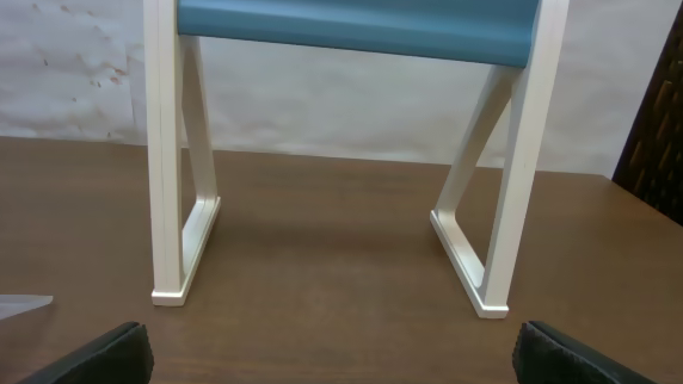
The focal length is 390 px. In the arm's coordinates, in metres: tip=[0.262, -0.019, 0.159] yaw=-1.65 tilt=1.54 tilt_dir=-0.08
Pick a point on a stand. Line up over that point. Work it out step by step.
Stand: at (358, 24)
Going straight down, the gripper lands: below the image
Error right in the image ≈ 0.010 m
Error up in the image ≈ 0.232 m
Image right, in the arm's axes = (cos(yaw), sin(yaw)) = (cos(-1.65), sin(-1.65)) = (-0.079, -0.997)
Image up, in the arm's axes = (-sin(yaw), cos(yaw)) = (0.997, -0.079)
Move = error right × image right + error up × image up = 0.010 × (-0.079, -0.997) + 0.232 × (0.997, -0.079) = (0.231, -0.028) m
Goal = tip + move = (0.262, -0.019) + (0.231, -0.028) = (0.493, -0.047) m
Distance to move = √(0.231² + (-0.028)²) = 0.233 m
Already lined up (within 0.02 m)? 0.233 ≥ 0.02, so no
